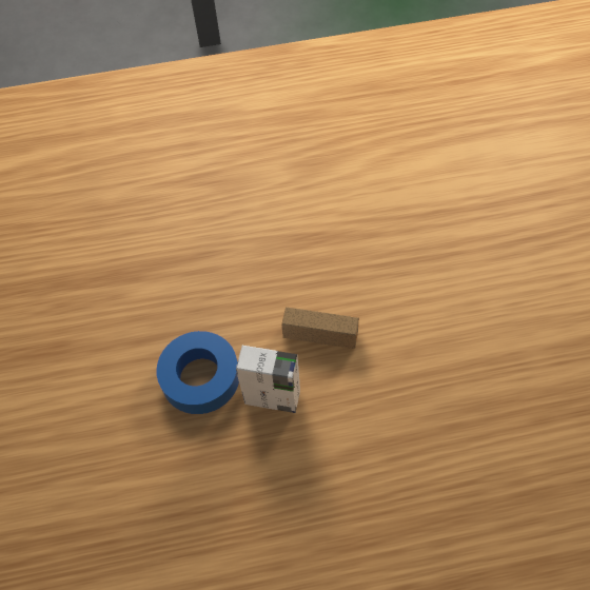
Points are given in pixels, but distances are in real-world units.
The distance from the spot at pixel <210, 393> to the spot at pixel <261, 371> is 2.5 in.
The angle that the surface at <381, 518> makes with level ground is 0 deg.
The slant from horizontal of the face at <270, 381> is 90 deg.
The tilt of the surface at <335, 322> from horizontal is 0 deg.
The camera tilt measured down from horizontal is 59 deg.
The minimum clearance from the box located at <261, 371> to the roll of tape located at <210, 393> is 0.4 in.
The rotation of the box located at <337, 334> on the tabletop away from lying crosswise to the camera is 11 deg.
